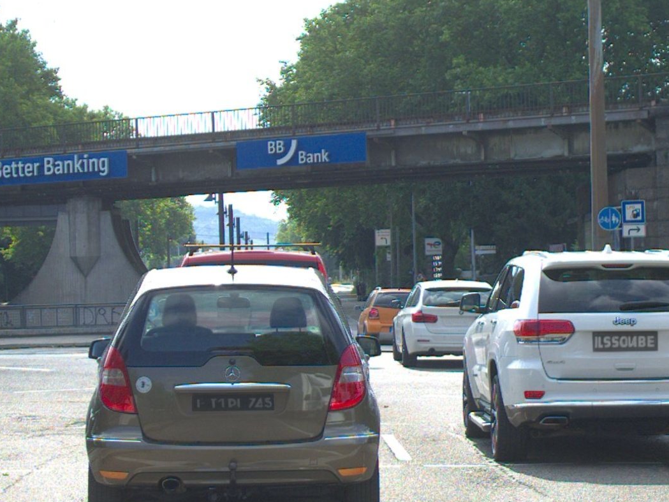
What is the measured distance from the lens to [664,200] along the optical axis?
63898 mm

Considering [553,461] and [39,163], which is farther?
[39,163]

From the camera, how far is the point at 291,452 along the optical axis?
512 inches

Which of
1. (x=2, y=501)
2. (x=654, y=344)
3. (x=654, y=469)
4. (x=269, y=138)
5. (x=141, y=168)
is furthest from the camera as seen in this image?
(x=141, y=168)

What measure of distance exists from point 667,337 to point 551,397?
1065mm

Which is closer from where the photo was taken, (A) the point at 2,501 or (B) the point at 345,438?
(B) the point at 345,438

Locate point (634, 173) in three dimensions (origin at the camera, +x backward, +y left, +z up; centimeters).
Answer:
(-6600, -901, 232)

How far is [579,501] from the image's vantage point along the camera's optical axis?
1401 cm

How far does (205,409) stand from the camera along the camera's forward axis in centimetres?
1305

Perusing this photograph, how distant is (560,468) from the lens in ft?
54.0

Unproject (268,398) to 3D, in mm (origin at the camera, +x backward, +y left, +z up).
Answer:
(-13184, 395, -883)

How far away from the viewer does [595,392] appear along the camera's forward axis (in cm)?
1778

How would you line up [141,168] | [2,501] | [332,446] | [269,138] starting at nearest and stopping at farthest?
[332,446] < [2,501] < [269,138] < [141,168]

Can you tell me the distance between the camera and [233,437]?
42.6 ft

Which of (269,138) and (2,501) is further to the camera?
(269,138)

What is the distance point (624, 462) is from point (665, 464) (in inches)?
15.3

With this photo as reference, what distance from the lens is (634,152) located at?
6720 cm

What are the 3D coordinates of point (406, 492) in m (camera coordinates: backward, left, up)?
(-14.59, -0.48, -1.61)

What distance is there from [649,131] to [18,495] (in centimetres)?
5189

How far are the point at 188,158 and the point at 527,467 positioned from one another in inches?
2314

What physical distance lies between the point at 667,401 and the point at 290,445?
220 inches

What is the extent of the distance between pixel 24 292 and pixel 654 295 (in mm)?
60204

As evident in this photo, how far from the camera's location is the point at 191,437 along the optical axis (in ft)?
42.6
